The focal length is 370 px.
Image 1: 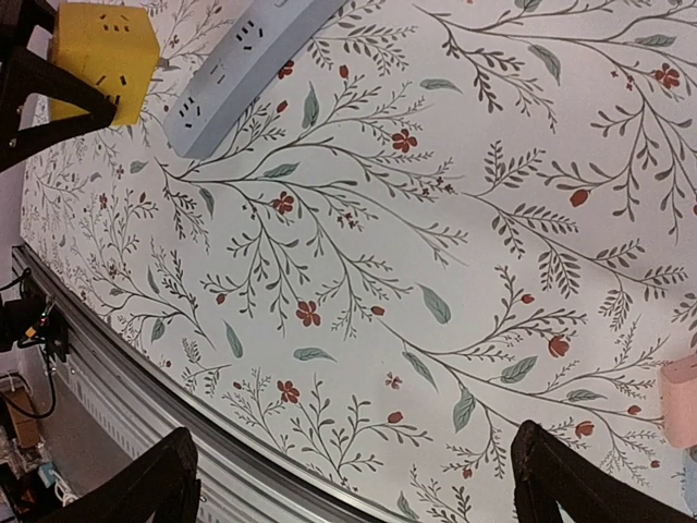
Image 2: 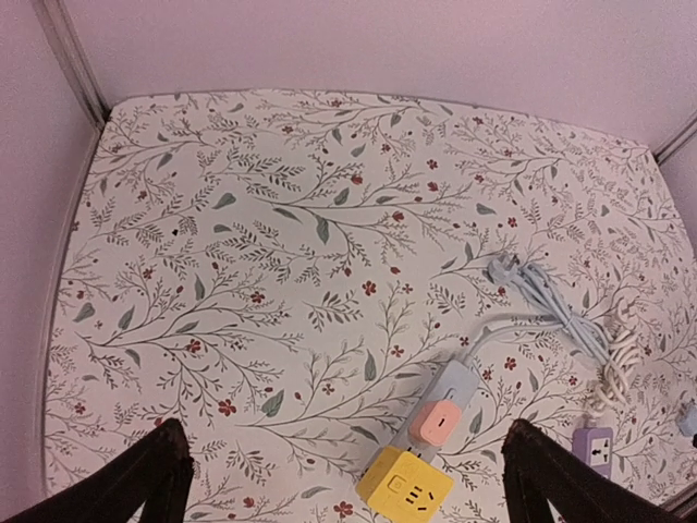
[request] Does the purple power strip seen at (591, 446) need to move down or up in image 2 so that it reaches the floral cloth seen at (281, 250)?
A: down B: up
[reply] B: up
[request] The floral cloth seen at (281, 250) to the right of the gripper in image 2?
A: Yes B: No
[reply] B: No
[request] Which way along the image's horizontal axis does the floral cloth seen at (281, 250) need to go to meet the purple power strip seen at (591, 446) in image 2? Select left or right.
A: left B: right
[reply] B: right
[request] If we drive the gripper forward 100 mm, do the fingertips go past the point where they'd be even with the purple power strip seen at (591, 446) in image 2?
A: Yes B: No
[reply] B: No
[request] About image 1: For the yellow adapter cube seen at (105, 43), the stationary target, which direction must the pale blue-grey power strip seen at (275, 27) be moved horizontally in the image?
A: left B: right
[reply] A: left
